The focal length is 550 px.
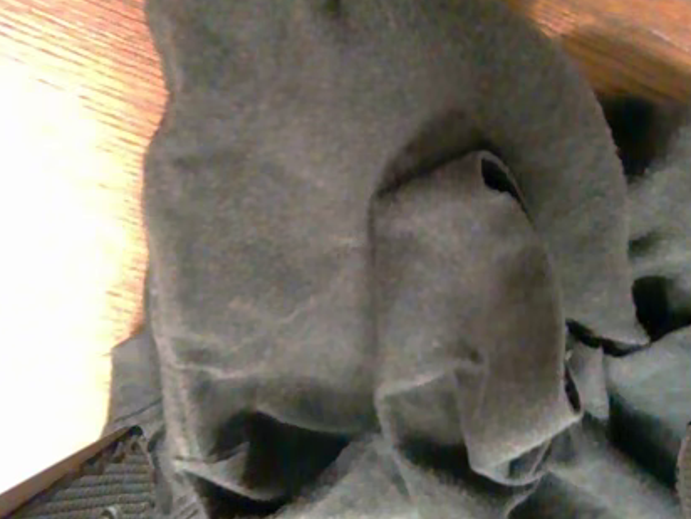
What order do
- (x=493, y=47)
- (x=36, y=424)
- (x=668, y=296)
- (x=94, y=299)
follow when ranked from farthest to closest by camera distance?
(x=36, y=424), (x=94, y=299), (x=668, y=296), (x=493, y=47)

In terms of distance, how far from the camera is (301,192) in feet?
0.45

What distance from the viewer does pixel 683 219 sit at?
0.436 feet

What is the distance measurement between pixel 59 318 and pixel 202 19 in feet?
0.32

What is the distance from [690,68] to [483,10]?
0.06 m

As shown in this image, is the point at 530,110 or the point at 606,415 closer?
the point at 530,110

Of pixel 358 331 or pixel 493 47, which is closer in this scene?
pixel 493 47

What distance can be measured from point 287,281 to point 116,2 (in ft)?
0.24

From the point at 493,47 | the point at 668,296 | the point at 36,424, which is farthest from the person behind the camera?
the point at 36,424

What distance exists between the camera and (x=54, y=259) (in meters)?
0.16

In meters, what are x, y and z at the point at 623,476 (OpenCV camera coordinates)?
(0.085, 0.067, 0.157)

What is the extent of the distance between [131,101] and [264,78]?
36mm

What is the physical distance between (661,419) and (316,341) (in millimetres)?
108

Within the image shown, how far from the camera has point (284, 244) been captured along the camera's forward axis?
0.14 meters

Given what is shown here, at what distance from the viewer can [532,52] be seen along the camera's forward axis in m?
0.12

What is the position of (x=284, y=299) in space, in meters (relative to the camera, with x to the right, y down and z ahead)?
(-0.016, 0.011, 0.147)

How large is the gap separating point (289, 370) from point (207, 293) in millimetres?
32

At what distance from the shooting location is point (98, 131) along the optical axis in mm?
143

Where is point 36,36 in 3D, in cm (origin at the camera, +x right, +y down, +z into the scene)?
(-7.0, -5.1, 13.4)

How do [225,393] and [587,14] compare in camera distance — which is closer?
[587,14]

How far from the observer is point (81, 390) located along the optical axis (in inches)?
7.15

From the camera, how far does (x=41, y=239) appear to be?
158mm

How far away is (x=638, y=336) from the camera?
0.454 ft
